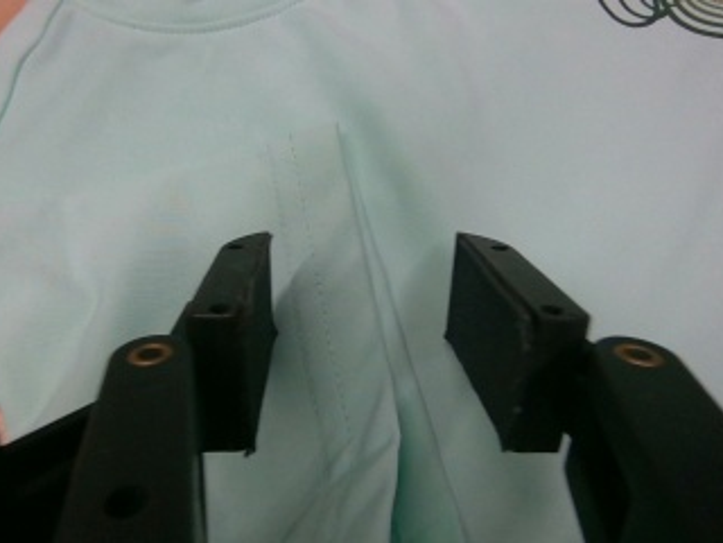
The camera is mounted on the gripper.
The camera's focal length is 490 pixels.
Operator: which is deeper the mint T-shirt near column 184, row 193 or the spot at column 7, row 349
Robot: That's the mint T-shirt near column 184, row 193.
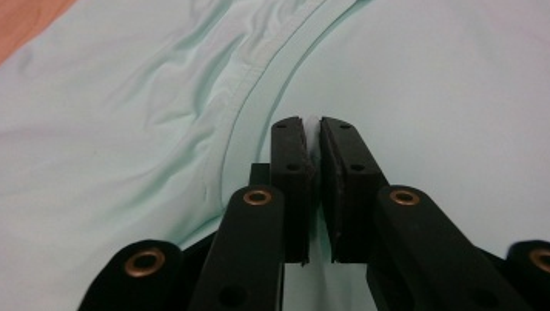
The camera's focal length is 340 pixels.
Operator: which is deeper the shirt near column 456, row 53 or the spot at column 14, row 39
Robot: That's the spot at column 14, row 39.
